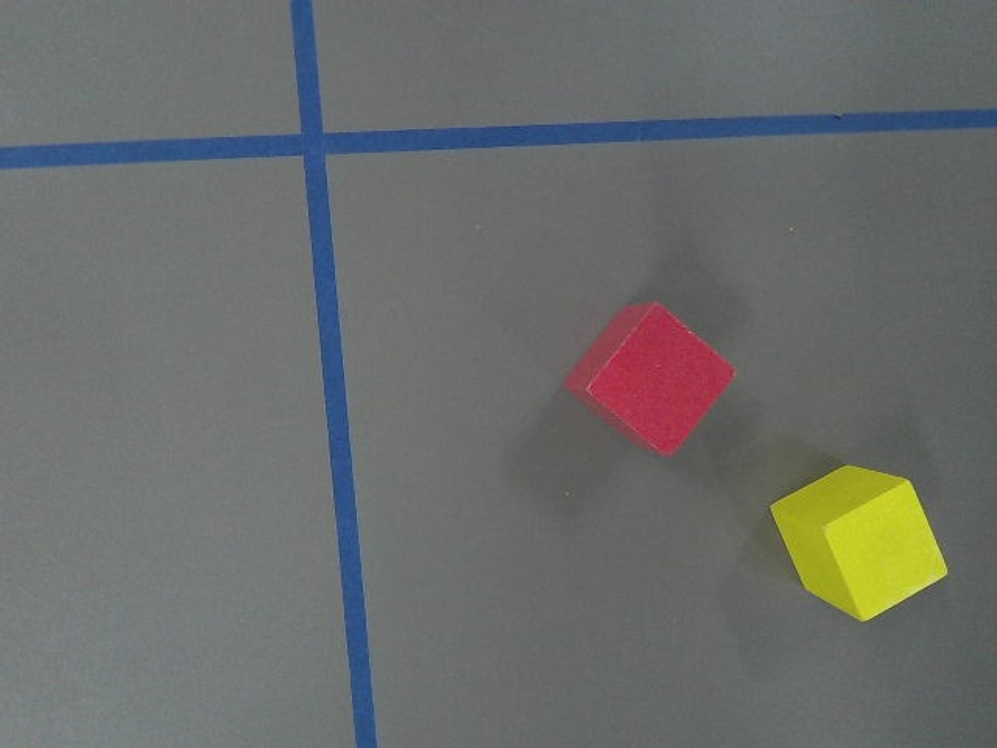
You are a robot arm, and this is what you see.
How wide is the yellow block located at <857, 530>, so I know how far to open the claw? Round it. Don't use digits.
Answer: Seven centimetres
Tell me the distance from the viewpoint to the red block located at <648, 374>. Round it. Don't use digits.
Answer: Thirty-two centimetres
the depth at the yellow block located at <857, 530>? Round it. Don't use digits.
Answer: Thirty-three centimetres
